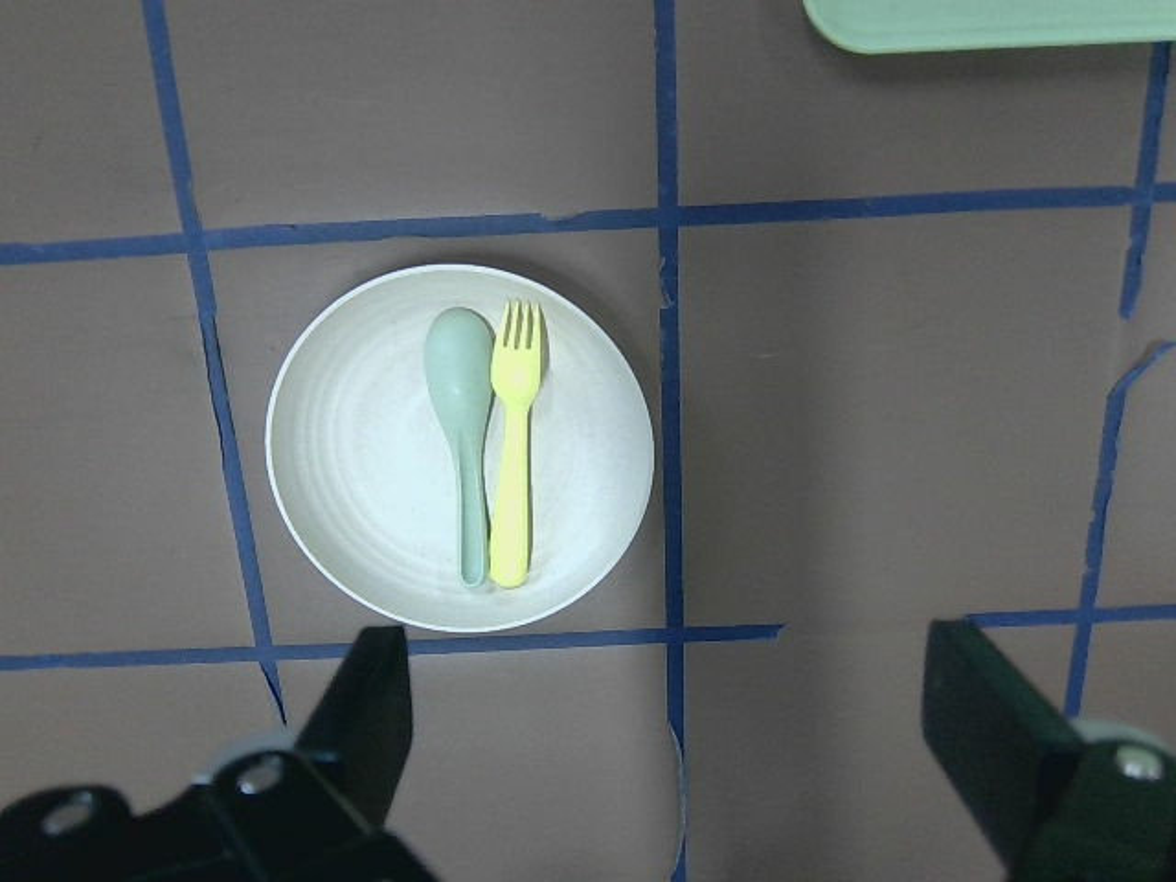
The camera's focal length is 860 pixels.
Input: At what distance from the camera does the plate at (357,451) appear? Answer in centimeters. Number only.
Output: 46.6
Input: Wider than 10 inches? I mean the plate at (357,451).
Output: nope
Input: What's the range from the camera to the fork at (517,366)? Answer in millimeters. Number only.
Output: 434
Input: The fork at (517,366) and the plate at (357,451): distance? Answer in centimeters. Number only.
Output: 10.5
